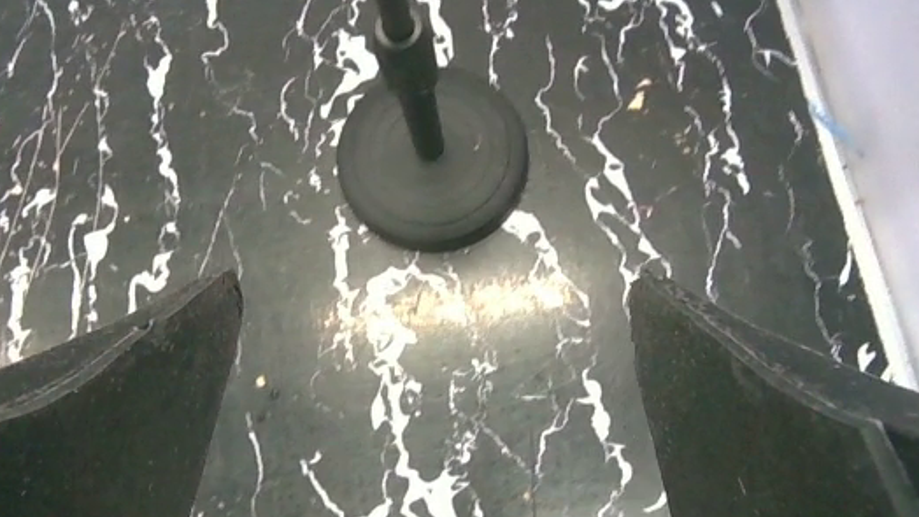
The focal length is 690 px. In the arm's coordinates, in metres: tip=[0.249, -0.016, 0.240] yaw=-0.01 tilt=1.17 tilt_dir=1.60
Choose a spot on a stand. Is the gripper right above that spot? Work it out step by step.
Stand: at (430, 158)
Where the gripper would land: (468, 363)
Error right in the image ≈ -0.019 m
Error up in the image ≈ 0.108 m
Image right, in the arm's axes = (cos(yaw), sin(yaw)) = (cos(-0.01), sin(-0.01)) = (1.000, -0.010)
Image up, in the arm's axes = (-sin(yaw), cos(yaw)) = (0.010, 1.000)
Move = error right × image right + error up × image up = -0.019 × (1.000, -0.010) + 0.108 × (0.010, 1.000) = (-0.018, 0.108) m
Target = tip + move = (0.249, -0.016) + (-0.018, 0.108) = (0.231, 0.092) m
Length of the move = √((-0.018)² + 0.108²) = 0.109 m
Lined up (within 0.02 m)? 0.109 ≥ 0.02, so no
